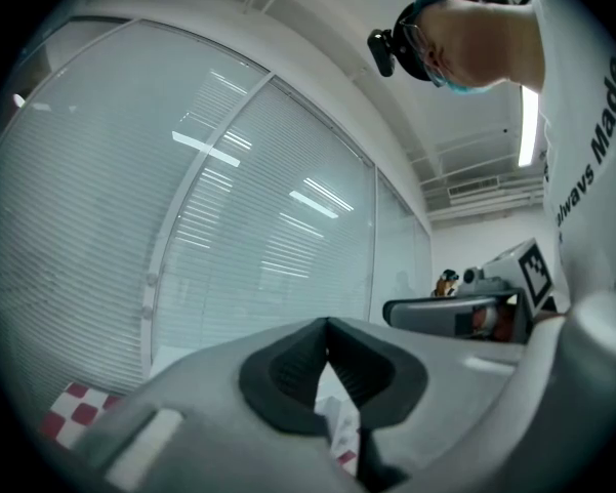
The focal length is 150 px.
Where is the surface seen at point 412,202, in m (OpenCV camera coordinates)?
(1.653, -0.700, 2.100)

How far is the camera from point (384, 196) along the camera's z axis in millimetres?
1487

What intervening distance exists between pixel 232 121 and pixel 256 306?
0.885m

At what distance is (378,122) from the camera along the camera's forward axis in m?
1.740

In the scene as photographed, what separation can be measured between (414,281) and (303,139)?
7.072 ft

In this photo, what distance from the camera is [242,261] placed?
0.608 m

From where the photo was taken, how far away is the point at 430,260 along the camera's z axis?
2.604m

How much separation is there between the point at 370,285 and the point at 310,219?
2.387 ft

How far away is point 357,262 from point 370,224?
1.258 ft

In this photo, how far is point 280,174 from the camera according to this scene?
75.5 centimetres

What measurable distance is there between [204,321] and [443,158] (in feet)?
12.285

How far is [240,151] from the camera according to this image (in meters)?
0.628

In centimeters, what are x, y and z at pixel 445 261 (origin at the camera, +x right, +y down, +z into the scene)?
(281.5, 33.2, 251.4)

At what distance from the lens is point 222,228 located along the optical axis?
1.873ft

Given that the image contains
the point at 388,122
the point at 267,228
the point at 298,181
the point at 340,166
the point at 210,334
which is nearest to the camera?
the point at 210,334

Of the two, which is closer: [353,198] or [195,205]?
[195,205]

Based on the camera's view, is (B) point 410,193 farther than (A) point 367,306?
Yes

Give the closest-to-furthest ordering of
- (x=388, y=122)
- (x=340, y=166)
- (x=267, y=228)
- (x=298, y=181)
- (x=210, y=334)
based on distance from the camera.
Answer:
(x=210, y=334) → (x=267, y=228) → (x=298, y=181) → (x=340, y=166) → (x=388, y=122)

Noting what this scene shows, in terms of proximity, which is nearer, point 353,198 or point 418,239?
point 353,198

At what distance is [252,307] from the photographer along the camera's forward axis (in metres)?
0.609

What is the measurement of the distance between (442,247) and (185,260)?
394.0cm

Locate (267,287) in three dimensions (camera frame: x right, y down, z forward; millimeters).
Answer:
(-181, 180, 660)

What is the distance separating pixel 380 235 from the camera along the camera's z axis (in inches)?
52.02
